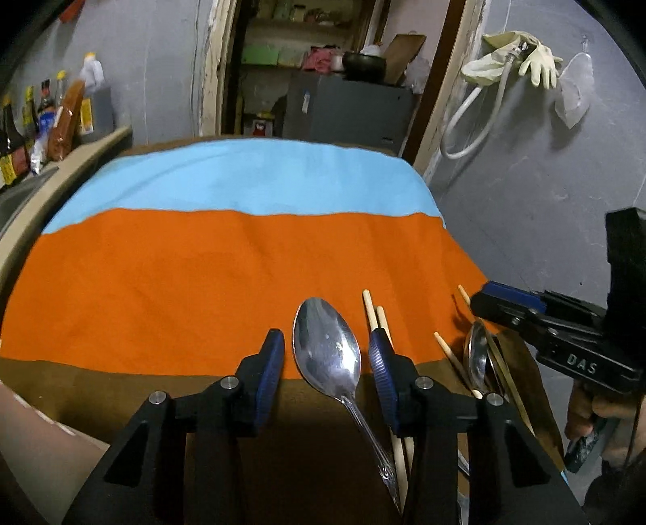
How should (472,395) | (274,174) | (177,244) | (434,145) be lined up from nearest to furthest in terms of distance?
1. (472,395)
2. (177,244)
3. (274,174)
4. (434,145)

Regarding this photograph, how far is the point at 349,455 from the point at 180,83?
28.92 inches

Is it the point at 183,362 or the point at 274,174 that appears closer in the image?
the point at 183,362

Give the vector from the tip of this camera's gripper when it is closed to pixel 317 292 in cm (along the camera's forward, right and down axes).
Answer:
(3.8, -0.4, -2.2)

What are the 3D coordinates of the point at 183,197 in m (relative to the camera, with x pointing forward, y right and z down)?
(0.204, -0.136, -0.073)

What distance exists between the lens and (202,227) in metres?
0.19

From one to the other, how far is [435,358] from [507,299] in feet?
0.21

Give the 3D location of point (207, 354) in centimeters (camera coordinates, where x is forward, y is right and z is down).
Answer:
(12.2, -6.5, 4.6)

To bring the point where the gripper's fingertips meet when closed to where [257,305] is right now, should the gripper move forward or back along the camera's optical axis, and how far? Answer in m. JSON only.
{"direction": "forward", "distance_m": 0.022}

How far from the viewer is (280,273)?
175mm

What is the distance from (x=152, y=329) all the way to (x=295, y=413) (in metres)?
0.10

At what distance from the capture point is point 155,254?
15.7cm

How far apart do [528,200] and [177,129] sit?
98.7 centimetres

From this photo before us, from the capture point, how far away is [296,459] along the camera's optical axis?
0.308 feet

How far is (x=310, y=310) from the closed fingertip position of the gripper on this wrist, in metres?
0.02

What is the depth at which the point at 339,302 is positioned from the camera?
0.546 feet

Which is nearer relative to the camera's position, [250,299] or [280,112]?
[250,299]

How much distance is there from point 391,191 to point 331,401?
0.25 metres

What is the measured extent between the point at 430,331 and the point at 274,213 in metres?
0.17

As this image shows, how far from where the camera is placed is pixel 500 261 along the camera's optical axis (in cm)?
63.3

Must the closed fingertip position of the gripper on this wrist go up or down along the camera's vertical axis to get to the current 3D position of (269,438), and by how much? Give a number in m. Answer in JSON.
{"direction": "down", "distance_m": 0.046}

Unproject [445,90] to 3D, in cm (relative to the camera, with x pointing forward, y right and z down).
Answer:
(57.6, 39.6, -59.8)

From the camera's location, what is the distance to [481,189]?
26.49 inches

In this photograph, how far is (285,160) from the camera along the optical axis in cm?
27.4

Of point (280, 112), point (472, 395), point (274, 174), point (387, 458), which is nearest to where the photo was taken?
point (387, 458)

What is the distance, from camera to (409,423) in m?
0.07

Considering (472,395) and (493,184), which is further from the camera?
(493,184)
